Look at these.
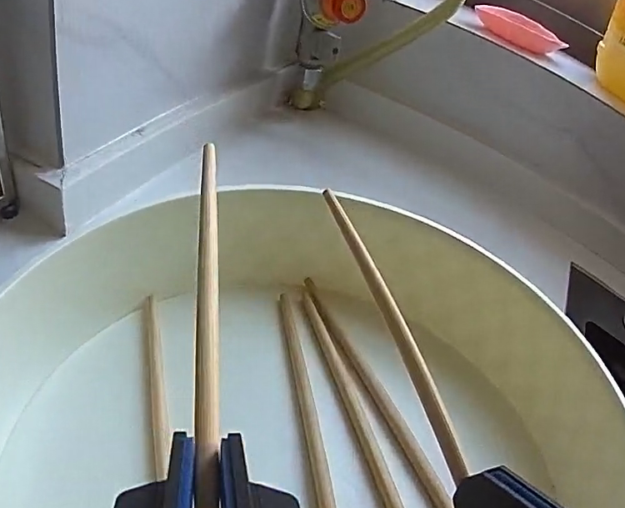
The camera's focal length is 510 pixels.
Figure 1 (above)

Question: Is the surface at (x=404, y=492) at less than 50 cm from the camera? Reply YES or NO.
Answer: YES

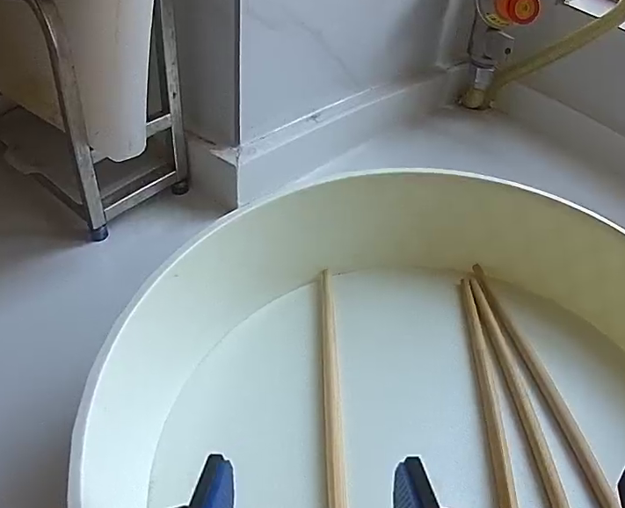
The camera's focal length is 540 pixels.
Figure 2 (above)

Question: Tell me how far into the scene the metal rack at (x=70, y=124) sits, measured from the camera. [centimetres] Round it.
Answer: 28

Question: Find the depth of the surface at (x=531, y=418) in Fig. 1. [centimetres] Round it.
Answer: 25

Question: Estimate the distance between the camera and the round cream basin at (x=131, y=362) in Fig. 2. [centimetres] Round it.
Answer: 18

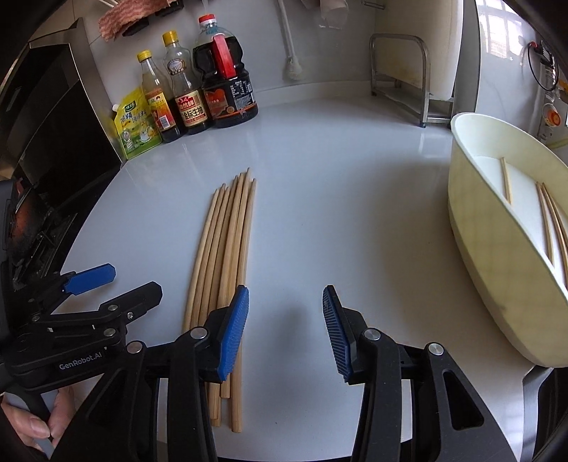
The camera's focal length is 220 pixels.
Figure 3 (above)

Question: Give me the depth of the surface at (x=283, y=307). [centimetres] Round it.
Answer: 15

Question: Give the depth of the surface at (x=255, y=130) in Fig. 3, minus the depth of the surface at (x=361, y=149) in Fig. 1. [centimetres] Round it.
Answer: -13

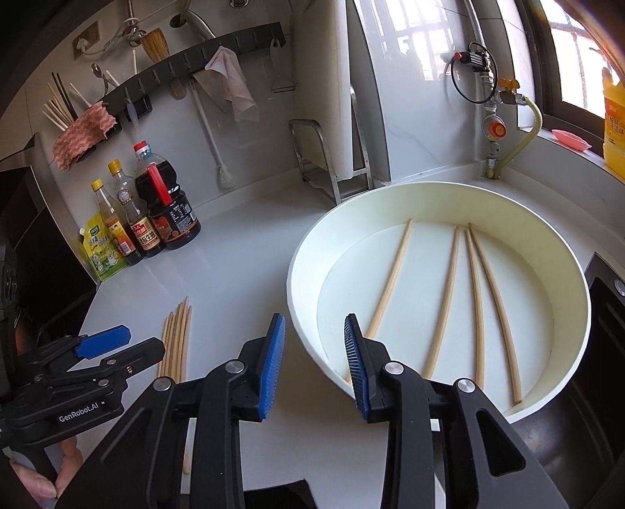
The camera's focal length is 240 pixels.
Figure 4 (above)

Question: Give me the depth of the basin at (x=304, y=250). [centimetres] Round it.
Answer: 23

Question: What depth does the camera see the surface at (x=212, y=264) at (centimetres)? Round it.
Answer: 40

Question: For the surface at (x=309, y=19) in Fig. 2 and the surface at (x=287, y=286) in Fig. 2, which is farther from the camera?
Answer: surface at (x=309, y=19) in Fig. 2

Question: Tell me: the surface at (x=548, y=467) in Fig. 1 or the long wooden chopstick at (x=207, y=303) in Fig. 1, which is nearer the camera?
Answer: long wooden chopstick at (x=207, y=303) in Fig. 1

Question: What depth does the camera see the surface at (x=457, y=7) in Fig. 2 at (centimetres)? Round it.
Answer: 47

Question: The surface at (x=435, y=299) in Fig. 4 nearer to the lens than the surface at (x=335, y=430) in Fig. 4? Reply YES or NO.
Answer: NO

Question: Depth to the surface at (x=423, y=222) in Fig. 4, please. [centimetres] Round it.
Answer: 30

